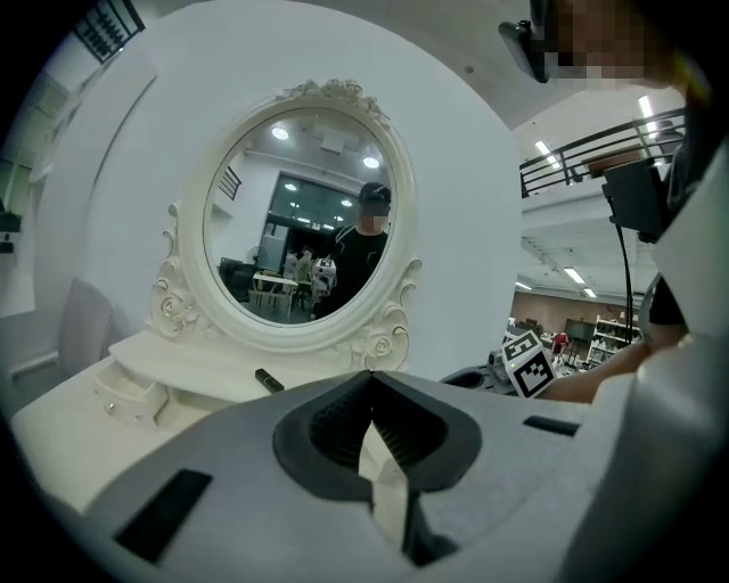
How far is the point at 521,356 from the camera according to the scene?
0.188 metres

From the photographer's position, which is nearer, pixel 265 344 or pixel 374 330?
pixel 265 344

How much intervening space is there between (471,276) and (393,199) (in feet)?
1.131

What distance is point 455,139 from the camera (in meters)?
0.450

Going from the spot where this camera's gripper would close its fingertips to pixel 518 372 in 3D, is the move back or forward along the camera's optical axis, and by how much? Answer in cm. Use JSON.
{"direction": "forward", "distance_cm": 6.6}

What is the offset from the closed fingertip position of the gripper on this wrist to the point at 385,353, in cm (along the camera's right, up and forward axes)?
(3.7, -10.2, 29.0)

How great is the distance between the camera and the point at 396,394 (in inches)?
2.96

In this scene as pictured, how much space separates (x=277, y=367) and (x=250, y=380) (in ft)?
0.239

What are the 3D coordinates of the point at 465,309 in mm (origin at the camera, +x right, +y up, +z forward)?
(320, -63, 513)

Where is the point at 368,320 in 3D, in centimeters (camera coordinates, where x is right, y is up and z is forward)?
(0.4, -7.2, 39.3)

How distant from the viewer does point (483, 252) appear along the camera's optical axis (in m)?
0.515

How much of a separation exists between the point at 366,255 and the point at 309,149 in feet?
1.074

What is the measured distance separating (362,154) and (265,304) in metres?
0.455

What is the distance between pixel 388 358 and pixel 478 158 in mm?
763

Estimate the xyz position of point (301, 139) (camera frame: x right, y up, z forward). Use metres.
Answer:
(-0.175, 0.401, 0.355)

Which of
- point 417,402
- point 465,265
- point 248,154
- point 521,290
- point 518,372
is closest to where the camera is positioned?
point 417,402

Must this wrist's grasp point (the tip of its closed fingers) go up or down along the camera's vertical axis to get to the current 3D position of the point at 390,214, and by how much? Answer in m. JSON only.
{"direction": "up", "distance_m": 0.237}

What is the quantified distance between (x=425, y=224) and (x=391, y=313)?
263mm

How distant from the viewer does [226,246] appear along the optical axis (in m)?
0.334

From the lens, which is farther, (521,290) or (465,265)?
(521,290)

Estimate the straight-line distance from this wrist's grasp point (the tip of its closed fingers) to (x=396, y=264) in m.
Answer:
0.309

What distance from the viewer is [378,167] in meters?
0.390

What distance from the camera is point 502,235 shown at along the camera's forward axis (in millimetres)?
541

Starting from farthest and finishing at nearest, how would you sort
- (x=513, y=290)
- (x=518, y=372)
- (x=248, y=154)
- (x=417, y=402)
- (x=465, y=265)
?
(x=513, y=290) > (x=465, y=265) > (x=248, y=154) > (x=518, y=372) > (x=417, y=402)

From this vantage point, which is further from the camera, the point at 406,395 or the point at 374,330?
the point at 374,330

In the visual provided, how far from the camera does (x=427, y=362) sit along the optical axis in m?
0.490

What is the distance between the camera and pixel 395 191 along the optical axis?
388 mm
